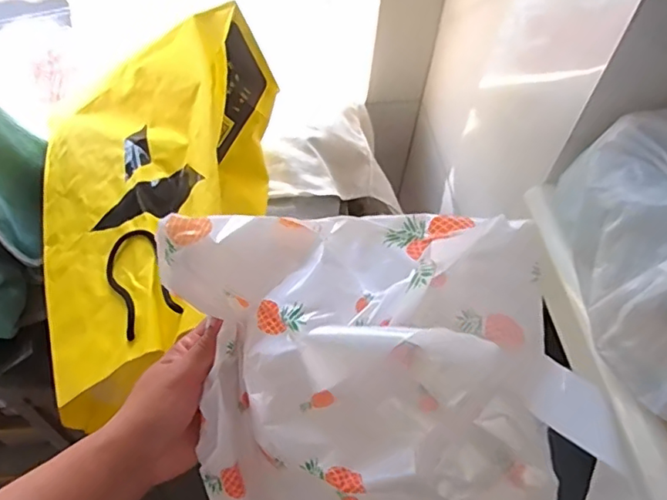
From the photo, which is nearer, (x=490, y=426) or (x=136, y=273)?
(x=490, y=426)

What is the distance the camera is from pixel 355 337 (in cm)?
26.5

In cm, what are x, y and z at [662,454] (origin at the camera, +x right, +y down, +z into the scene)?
(24.2, 15.3, 44.9)

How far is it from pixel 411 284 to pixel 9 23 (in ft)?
4.534

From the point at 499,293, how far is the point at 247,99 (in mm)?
455

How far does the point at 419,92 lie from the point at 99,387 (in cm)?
72.1

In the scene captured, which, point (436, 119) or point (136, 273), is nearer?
point (136, 273)

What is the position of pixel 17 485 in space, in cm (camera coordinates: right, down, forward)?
(-19.6, 14.6, 32.6)

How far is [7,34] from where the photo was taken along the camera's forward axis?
1286 millimetres

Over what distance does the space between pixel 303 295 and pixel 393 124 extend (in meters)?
0.768

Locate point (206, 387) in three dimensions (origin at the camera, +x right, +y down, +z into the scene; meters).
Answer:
(-0.081, 0.087, 0.348)

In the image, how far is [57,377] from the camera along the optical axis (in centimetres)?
47.4

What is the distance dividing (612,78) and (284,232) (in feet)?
1.111

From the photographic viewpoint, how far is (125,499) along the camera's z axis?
0.340 metres

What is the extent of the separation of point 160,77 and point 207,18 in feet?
0.320

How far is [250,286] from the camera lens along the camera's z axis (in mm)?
336

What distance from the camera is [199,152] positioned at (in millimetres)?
539

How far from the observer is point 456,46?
841 mm

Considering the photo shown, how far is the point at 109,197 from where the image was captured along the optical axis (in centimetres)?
54.5

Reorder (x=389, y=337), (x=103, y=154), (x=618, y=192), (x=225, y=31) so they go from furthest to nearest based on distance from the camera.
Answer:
(x=225, y=31) → (x=103, y=154) → (x=618, y=192) → (x=389, y=337)

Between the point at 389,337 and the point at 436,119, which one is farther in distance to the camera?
the point at 436,119

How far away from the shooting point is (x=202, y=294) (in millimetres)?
338

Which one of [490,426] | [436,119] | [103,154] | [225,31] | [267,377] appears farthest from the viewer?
[436,119]
